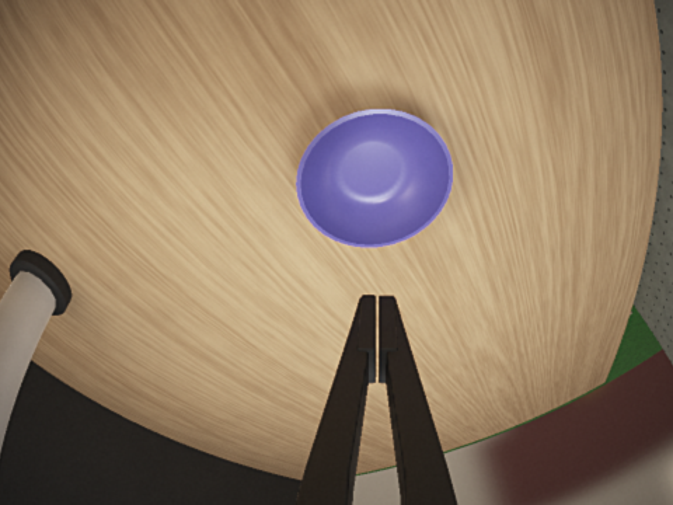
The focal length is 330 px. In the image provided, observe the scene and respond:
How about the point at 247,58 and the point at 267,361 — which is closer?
the point at 247,58

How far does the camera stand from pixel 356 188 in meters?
0.25

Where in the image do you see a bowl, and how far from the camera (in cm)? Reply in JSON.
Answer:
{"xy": [375, 178], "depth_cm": 24.2}

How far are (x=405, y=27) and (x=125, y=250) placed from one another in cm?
29.7

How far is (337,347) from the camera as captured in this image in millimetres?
388

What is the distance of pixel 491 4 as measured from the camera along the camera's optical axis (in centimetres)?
15.9

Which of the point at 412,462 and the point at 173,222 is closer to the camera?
the point at 412,462

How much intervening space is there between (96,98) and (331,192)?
19.8 cm

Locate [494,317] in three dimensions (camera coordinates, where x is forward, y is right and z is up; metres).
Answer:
(0.375, 0.193, -0.082)

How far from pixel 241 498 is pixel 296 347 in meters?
0.64

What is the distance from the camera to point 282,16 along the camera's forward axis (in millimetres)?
167

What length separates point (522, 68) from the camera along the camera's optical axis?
186 mm

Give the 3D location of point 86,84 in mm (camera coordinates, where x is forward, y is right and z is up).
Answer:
(177, -188, 120)

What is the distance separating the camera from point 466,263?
30.9 cm

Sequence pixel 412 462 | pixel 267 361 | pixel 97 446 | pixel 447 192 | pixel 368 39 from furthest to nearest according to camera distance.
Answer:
pixel 97 446, pixel 267 361, pixel 447 192, pixel 368 39, pixel 412 462

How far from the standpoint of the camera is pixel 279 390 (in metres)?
0.46

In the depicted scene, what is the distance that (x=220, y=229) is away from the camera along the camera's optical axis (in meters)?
0.27

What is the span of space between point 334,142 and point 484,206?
14.3cm
